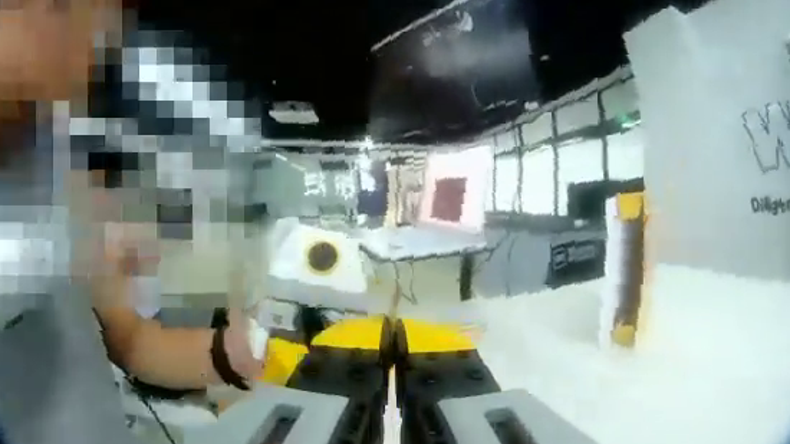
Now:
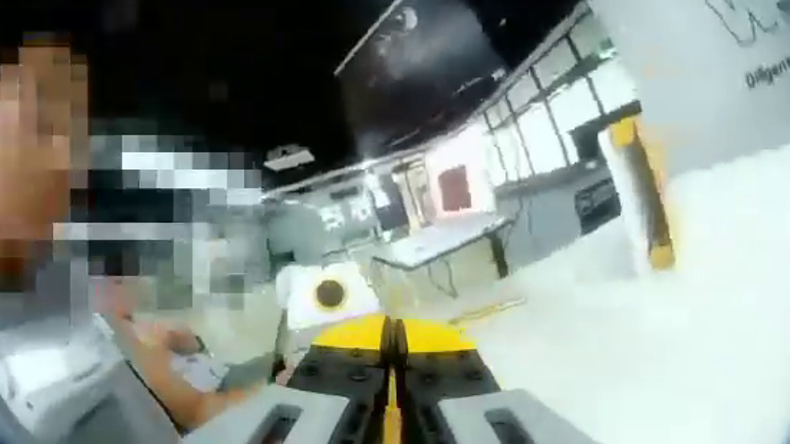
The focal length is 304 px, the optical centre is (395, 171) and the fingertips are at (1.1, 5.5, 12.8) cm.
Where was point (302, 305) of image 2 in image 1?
[292, 259]
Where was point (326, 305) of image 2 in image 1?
[316, 267]
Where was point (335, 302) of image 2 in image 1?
[325, 267]
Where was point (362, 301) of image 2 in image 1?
[352, 275]
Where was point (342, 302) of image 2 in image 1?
[332, 269]
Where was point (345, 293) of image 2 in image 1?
[337, 262]
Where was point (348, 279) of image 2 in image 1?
[344, 249]
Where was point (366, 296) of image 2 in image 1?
[357, 272]
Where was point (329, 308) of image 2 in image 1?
[318, 271]
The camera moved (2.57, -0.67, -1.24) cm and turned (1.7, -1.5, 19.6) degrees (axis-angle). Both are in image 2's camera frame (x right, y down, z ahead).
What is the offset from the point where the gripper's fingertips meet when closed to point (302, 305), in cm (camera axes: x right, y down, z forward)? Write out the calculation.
Same point in image 1: (292, 259)
Lens distortion: too large to triangulate
Depth by eye ≈ 21.2 cm
Right of the camera ≈ -7.2 cm
Down from the camera ≈ 10.4 cm
From the fingertips = (right, down, depth) - fingertips = (-7.2, 10.4, 21.2) - (1.1, 5.5, 12.8) = (-8.3, 4.9, 8.4) cm
Would the fingertips close on that exact spot? no
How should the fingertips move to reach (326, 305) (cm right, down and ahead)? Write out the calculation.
Same point in image 1: (316, 267)
Lens distortion: too large to triangulate
Depth by eye ≈ 21.5 cm
Right of the camera ≈ -5.3 cm
Down from the camera ≈ 10.4 cm
From the fingertips = (right, down, depth) - fingertips = (-5.3, 10.4, 21.5) - (1.1, 5.5, 12.8) = (-6.4, 4.9, 8.7) cm
Would the fingertips close on that exact spot? no
